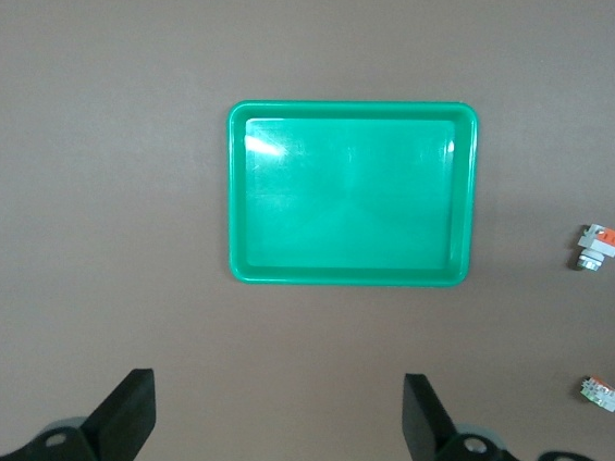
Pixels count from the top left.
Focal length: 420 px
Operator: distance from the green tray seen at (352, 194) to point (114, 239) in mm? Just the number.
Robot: 355
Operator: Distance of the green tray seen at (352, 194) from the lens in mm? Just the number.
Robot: 604
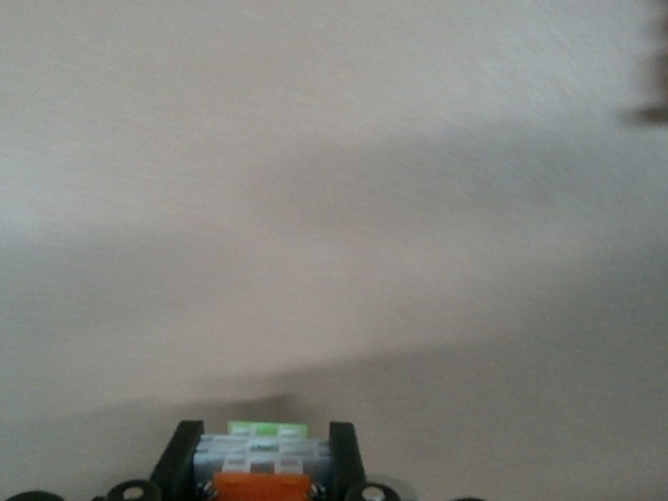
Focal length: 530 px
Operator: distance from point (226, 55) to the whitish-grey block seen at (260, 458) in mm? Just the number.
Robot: 123
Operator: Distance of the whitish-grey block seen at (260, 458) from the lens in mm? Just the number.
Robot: 139
